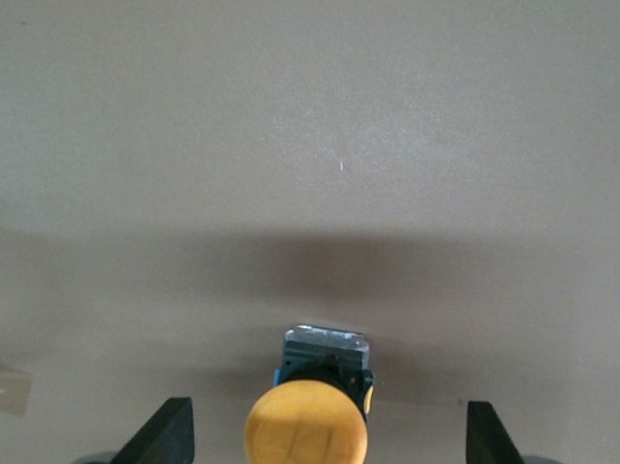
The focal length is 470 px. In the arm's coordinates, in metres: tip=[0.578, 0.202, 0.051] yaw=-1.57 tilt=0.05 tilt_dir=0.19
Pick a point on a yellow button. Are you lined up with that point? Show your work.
Yellow button: at (306, 440)
Where the gripper would land: (334, 412)
Error right in the image ≈ -0.007 m
Error up in the image ≈ 0.001 m
Image right, in the arm's axes = (cos(yaw), sin(yaw)) = (cos(-1.57), sin(-1.57)) = (0.001, -1.000)
Image up, in the arm's axes = (-sin(yaw), cos(yaw)) = (1.000, 0.001)
Move = error right * image right + error up * image up = -0.007 * (0.001, -1.000) + 0.001 * (1.000, 0.001) = (0.001, 0.007) m
New position = tip + move = (0.578, 0.202) + (0.001, 0.007) = (0.579, 0.209) m
Length of the move = sqrt(0.001^2 + 0.007^2) = 0.007 m
Lined up (within 0.02 m)? 0.007 < 0.02, so yes
